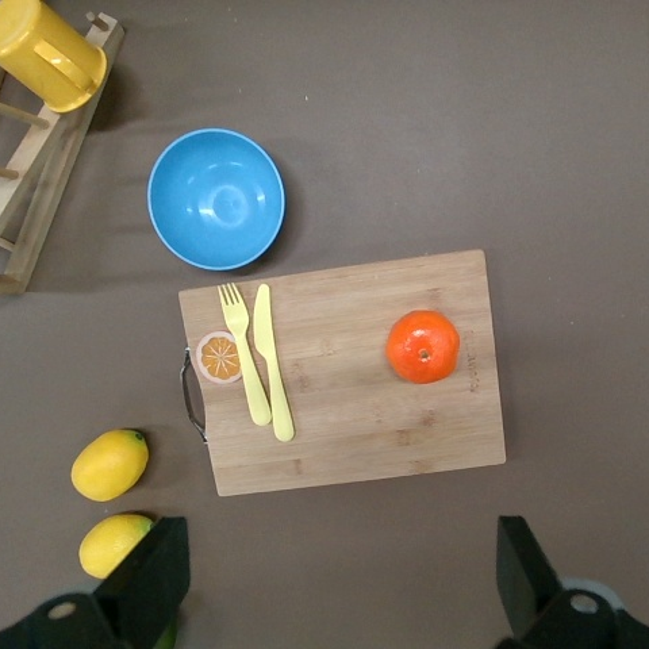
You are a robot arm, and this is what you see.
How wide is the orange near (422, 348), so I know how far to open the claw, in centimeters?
about 7.0 cm
